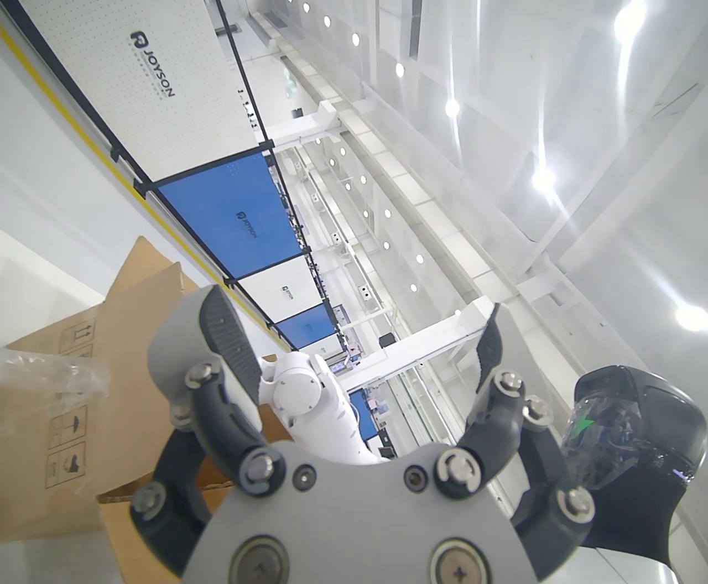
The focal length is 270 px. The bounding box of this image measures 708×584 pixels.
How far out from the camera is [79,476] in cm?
22.3

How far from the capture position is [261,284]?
3612 mm

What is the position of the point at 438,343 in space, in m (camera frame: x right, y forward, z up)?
(1.665, 5.603, -1.076)

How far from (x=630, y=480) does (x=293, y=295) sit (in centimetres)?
409.4

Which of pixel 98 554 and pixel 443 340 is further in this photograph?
pixel 443 340

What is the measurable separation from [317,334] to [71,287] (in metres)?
5.17

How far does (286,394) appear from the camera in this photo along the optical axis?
1.306 ft

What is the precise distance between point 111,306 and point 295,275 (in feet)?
11.57

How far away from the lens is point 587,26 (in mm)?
2660

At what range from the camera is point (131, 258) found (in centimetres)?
37.1

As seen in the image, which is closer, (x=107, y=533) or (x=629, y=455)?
(x=107, y=533)

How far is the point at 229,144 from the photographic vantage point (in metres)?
2.13

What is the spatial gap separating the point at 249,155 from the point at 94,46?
1.13 meters

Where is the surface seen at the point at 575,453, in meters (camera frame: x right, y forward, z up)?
(0.335, 0.387, -0.252)

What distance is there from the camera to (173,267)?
1.075ft

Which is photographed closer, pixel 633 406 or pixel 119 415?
pixel 119 415

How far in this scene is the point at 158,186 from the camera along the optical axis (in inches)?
83.53
